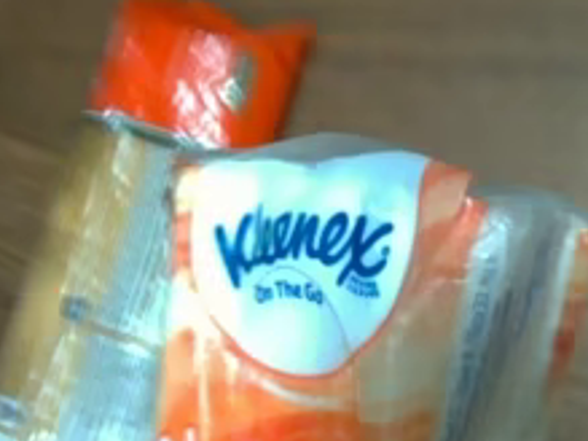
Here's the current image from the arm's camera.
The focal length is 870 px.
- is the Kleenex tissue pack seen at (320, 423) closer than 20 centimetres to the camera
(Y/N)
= Y.
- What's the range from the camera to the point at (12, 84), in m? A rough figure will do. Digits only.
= 0.43
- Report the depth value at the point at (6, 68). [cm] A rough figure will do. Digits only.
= 44
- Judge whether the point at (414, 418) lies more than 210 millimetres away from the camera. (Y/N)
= N.
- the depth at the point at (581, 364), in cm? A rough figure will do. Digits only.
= 32
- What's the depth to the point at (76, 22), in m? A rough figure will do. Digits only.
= 0.43
